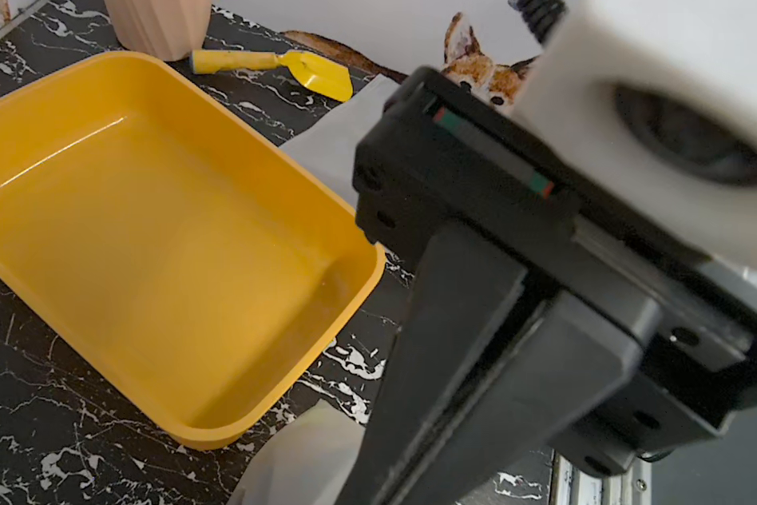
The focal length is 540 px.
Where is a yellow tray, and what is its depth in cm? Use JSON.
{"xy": [182, 252], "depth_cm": 50.5}
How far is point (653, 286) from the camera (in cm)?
10.8
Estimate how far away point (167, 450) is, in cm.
41.9
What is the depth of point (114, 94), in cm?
54.3
